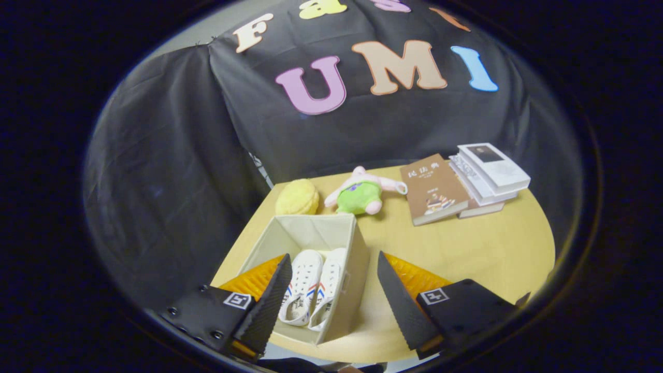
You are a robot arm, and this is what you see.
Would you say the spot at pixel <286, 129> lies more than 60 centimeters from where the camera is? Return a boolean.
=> True
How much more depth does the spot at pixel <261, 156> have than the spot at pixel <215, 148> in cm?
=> Looks like 22.9 centimeters.
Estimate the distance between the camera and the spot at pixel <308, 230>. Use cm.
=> It's 38.4 centimeters away.
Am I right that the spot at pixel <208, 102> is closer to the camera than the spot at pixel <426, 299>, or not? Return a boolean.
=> False
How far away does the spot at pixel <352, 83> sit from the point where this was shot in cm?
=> That's 58.2 centimeters.
